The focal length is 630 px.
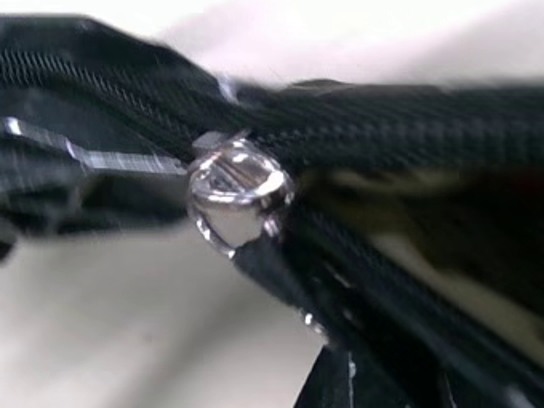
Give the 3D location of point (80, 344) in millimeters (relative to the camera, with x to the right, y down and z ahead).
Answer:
(-51, 38, 176)

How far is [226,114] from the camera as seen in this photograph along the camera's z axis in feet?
0.23

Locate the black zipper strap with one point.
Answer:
(311, 290)

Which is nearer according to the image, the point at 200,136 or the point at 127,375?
the point at 200,136

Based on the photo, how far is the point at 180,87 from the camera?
75mm

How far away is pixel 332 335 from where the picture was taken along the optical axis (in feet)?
0.21

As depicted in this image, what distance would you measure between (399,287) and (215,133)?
2.7 cm

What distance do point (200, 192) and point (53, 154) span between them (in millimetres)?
27

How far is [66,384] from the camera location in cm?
17.1

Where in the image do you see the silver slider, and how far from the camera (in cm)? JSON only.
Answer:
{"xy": [234, 196], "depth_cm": 6.5}

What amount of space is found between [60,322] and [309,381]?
0.13m

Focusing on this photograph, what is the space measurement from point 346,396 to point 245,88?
35 mm

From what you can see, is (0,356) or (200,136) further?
(0,356)

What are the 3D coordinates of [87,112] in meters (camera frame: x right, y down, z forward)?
(-0.022, -0.011, 0.082)

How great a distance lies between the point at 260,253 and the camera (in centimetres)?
6.7

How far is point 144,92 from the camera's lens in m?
0.08

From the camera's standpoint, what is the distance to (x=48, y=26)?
0.308 ft

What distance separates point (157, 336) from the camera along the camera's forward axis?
168mm

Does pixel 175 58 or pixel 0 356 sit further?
pixel 0 356
